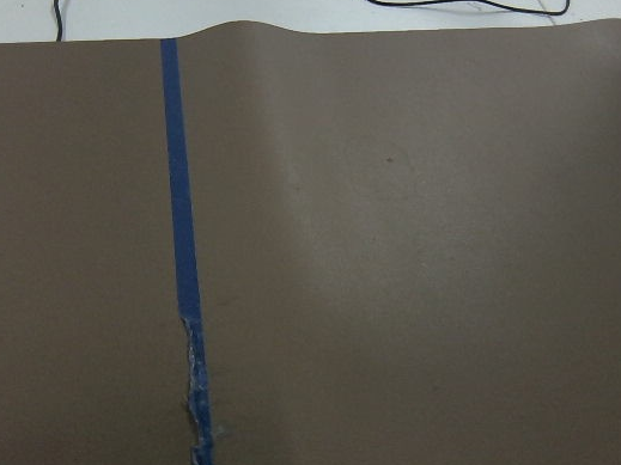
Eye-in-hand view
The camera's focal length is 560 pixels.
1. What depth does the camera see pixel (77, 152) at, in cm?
In this image, the depth of pixel (77, 152) is roughly 30.5 centimeters.
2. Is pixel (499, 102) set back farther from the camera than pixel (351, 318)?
yes
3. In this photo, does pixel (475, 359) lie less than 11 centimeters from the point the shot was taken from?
no
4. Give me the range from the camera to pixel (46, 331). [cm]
The estimated depth of pixel (46, 331) from the camera is 25.2 centimeters.
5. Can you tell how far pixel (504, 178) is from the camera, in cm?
The camera is separated from pixel (504, 178) by 32.5 centimeters.
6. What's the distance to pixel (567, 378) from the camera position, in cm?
The estimated depth of pixel (567, 378) from the camera is 26.2 centimeters.
